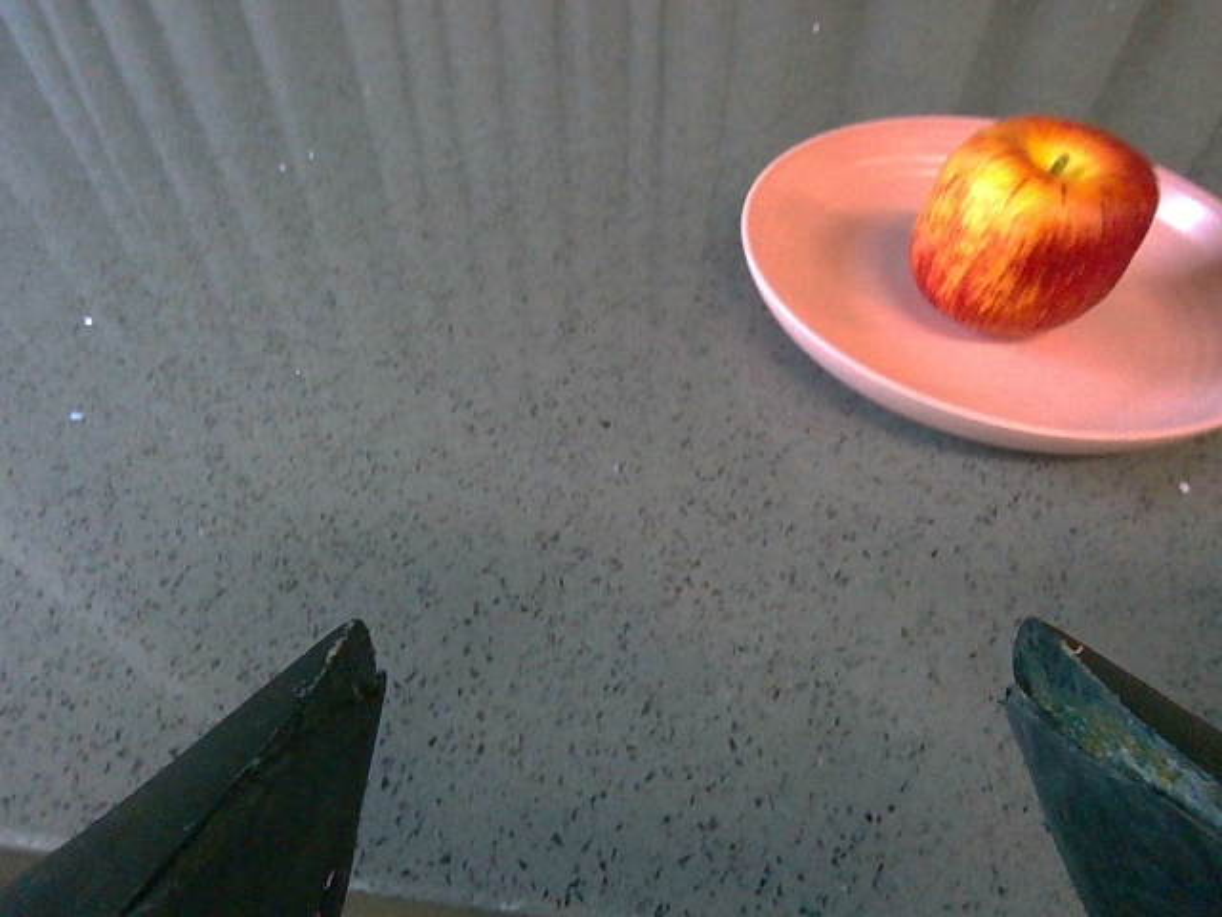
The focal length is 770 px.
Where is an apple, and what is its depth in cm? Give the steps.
Position in the image: (1037, 214)
Edges: (979, 328), (1081, 125)
Span in the image = sqrt((1081 - 979)^2 + (328 - 125)^2) = 227 px
Actual span: about 7.4 cm
Distance = focal length * actual span / span in the image = 770 * 7.4 / 227 = 25.1 cm
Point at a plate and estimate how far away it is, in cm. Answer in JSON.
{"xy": [1127, 377], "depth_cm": 26.9}
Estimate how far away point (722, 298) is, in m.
0.306
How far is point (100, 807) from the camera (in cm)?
18.7
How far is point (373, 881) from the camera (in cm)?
17.4
